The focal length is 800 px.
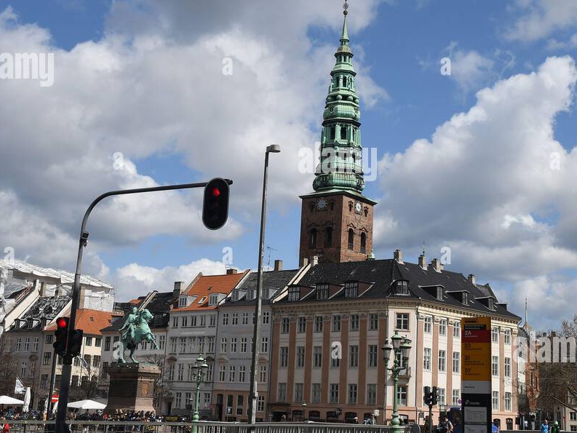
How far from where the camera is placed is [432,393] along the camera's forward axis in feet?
120

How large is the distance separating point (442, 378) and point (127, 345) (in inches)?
1699

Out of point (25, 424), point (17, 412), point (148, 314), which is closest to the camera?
point (25, 424)

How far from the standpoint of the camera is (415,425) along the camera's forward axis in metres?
44.4

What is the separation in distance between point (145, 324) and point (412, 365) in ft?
122

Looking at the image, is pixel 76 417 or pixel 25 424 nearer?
pixel 25 424

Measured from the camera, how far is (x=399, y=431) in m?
35.6

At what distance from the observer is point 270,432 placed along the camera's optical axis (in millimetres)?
33064

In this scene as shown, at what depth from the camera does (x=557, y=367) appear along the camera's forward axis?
7448cm

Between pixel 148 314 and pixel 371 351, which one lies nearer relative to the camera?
pixel 148 314

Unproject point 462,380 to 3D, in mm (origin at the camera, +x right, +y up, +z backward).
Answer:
(3511, -3316, -16093)

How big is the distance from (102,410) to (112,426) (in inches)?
1266

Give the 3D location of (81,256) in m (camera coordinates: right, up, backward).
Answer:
(-5.09, -0.98, -20.18)

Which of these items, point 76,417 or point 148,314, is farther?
point 76,417

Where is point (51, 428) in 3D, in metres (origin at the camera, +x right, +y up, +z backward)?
(-8.87, -7.94, -30.98)

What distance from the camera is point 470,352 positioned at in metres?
16.8

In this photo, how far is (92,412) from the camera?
7734 centimetres

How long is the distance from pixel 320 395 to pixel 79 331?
2463 inches

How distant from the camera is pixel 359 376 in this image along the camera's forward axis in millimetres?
77401

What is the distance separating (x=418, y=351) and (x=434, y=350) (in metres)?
2.79

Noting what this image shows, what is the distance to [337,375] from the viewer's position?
260 ft

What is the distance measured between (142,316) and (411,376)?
3739cm

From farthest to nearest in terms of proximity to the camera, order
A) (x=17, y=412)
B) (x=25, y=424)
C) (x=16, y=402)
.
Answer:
(x=17, y=412) > (x=16, y=402) > (x=25, y=424)
